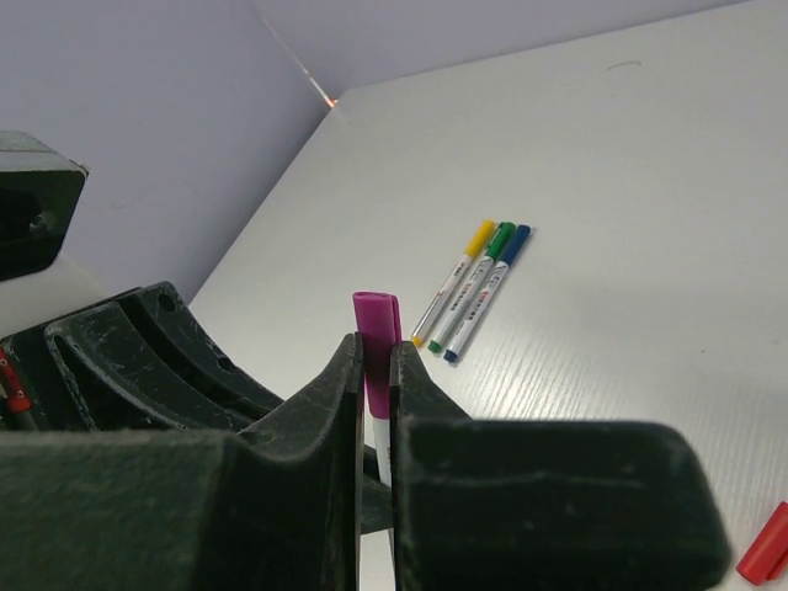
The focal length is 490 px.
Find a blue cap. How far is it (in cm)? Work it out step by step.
Position in the image: (521, 234)
Opposite edges: (504, 261), (526, 225)
Size in pixels = sqrt((526 - 504)**2 + (261 - 225)**2) = 42 px
Actual size ~ 4.0 cm
Distance = focal length * actual size / size in pixels = 490 * 4.0 / 42 = 46.7 cm
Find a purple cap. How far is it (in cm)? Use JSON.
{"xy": [376, 310], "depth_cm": 14.1}
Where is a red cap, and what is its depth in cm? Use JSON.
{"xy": [765, 560], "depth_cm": 2.9}
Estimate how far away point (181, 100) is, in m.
0.715
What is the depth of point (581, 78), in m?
0.522
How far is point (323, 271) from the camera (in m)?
0.575
